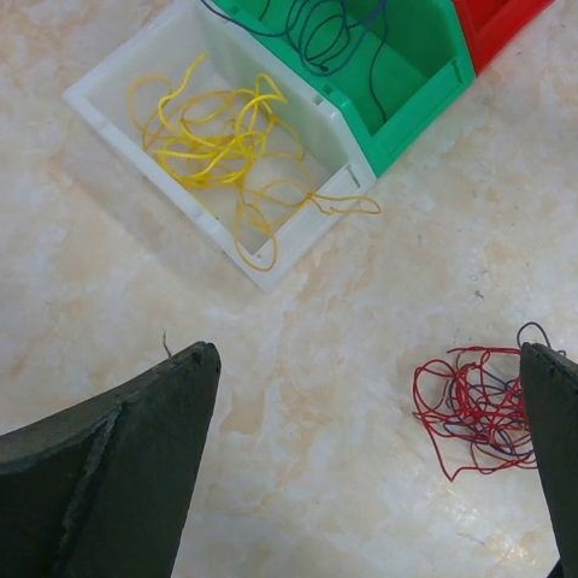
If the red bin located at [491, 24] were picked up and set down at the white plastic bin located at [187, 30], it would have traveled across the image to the left.
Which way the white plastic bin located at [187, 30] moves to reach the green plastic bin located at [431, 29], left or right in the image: right.
